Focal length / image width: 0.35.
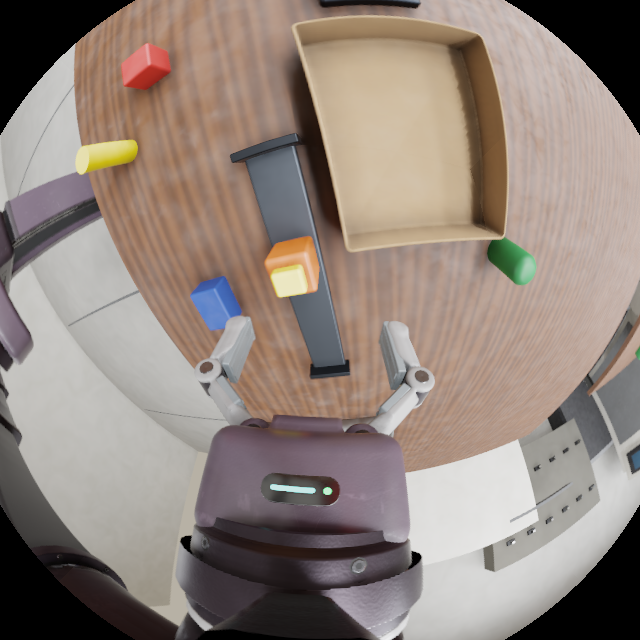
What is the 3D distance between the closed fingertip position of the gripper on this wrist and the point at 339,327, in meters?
0.24

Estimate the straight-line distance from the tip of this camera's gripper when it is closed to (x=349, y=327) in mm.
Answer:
243

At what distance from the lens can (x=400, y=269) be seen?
28.8 cm

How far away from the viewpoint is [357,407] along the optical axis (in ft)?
1.72

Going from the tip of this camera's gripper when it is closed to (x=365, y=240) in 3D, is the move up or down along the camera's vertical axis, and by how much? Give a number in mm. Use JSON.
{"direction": "up", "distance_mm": 93}

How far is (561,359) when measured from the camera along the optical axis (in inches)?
16.42

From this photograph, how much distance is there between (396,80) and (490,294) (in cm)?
34.6

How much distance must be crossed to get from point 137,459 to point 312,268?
15.594 ft

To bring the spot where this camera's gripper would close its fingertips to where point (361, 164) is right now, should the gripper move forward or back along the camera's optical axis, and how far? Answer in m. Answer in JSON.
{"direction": "forward", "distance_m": 0.083}

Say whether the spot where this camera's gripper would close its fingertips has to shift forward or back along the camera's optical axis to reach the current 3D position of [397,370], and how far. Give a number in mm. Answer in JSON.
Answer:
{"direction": "back", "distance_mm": 30}

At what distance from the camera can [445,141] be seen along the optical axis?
0.557ft

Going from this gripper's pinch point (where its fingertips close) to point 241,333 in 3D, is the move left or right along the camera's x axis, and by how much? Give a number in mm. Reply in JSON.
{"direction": "left", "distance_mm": 37}

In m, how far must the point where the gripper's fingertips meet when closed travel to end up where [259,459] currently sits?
0.08

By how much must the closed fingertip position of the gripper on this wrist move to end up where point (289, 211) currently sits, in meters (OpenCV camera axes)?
(-0.033, -0.130, 0.115)

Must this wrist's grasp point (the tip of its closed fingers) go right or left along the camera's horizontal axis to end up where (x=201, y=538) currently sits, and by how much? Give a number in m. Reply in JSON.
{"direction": "left", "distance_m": 0.025}

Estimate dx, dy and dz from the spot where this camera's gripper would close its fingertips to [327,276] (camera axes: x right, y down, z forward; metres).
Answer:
(0.012, -0.064, 0.181)

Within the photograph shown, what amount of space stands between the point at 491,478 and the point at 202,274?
305.4 cm

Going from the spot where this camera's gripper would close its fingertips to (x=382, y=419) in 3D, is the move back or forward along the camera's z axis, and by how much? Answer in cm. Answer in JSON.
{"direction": "back", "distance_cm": 4.6}

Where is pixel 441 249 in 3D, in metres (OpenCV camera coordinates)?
(0.166, -0.097, 0.263)

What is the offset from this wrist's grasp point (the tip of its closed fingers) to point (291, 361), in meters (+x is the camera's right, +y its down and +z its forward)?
(-0.052, 0.074, 0.297)
